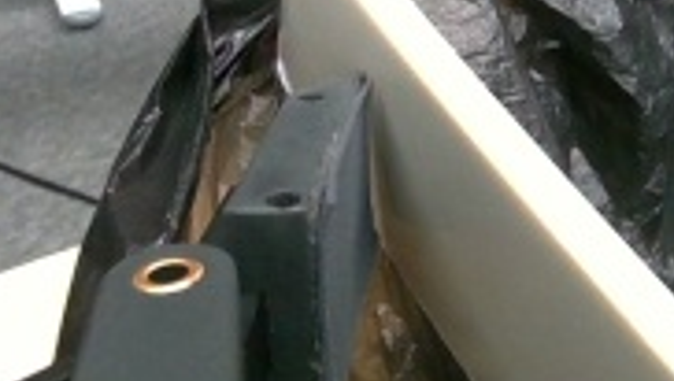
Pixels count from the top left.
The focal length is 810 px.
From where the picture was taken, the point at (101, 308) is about 7 cm away.
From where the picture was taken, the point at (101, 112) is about 136 cm away.
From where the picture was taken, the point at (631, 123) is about 15 cm away.
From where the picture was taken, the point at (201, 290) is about 7 cm away.
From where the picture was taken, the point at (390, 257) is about 10 cm away.
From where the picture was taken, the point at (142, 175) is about 11 cm away.
